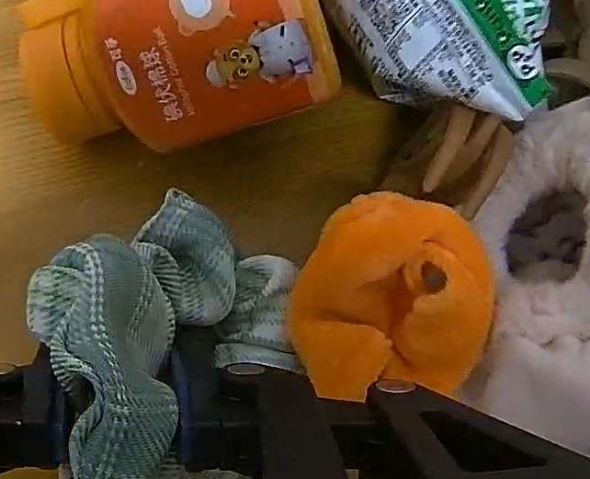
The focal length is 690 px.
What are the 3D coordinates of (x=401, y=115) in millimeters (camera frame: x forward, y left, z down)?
(214, -35, -39)

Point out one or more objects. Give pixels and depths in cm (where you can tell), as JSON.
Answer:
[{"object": "green plaid scrunchie", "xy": [123, 310]}, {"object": "orange jar", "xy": [187, 31], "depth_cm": 15.7}, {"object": "orange plush", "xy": [390, 299]}]

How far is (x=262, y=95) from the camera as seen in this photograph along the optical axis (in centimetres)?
16.5

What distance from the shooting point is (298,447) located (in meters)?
0.084

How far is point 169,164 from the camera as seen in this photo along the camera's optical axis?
0.196m

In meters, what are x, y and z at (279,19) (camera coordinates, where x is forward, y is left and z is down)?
(0.156, 0.002, -0.052)

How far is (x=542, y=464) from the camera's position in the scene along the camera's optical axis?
82 millimetres

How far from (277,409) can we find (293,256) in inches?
3.99

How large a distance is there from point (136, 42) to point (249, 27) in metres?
0.028

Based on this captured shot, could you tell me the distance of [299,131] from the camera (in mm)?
207

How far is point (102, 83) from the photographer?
16.3 cm

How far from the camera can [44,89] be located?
0.167 m

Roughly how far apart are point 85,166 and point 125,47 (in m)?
0.047

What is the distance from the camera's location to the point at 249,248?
0.629 feet
